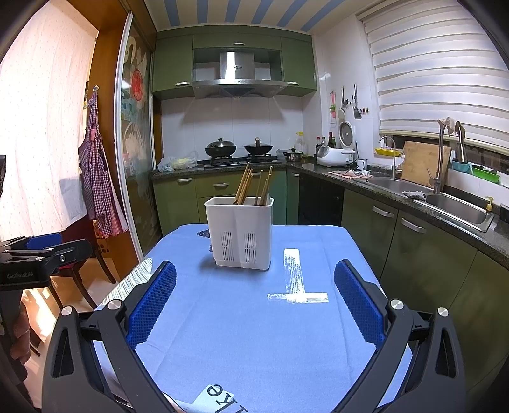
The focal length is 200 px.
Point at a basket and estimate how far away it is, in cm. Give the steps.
Position in the image: (241, 234)
Edges: (209, 232), (271, 233)
Span in the image = sqrt((271 - 209)**2 + (233 - 232)**2) = 62 px
Physical span ~ 13.7 cm
Depth = focal length * physical span / span in the image = 200 * 13.7 / 62 = 44.2 cm
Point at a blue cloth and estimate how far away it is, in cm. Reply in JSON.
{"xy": [282, 355], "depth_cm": 22.9}
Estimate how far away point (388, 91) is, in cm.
107.8
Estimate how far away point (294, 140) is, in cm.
234.1
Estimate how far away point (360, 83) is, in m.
1.28
